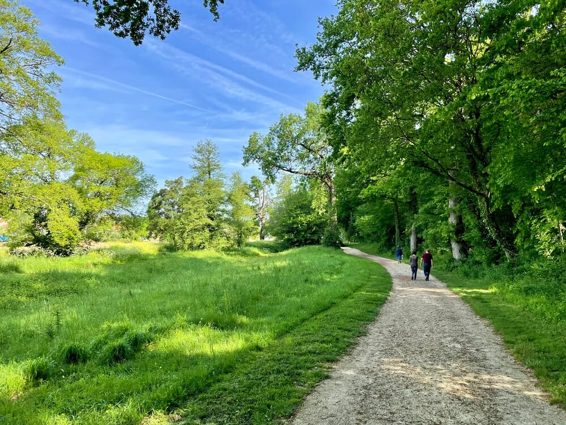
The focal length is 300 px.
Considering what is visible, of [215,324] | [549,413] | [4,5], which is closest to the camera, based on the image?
[549,413]

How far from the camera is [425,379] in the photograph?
4.69 m

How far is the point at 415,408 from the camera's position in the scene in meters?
3.89

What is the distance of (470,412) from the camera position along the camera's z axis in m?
3.78

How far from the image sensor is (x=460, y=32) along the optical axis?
11891mm

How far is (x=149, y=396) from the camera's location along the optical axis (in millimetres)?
3973

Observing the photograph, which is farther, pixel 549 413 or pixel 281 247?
pixel 281 247

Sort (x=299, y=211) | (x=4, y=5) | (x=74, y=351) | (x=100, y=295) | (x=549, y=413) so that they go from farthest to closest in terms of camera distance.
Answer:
(x=299, y=211), (x=4, y=5), (x=100, y=295), (x=74, y=351), (x=549, y=413)

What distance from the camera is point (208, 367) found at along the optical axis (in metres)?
4.89

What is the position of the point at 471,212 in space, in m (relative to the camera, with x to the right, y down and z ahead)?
(10.82, -0.02, 17.02)

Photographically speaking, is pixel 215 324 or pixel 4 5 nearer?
pixel 215 324

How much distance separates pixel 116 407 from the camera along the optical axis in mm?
3797

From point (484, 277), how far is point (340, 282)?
6.77 metres

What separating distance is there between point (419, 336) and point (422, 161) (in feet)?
32.6

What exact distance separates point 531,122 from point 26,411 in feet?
36.5

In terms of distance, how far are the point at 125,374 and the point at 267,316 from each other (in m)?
4.01

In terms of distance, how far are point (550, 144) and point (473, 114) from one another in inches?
160

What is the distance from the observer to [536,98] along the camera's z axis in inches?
278

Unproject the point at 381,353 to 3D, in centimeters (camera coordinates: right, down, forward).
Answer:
(194, 276, 583)

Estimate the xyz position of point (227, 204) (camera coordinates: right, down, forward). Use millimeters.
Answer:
(-7005, -1042, 37688)

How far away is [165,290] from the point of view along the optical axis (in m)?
11.2

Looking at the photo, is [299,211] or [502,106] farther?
[299,211]

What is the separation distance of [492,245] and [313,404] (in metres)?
16.0
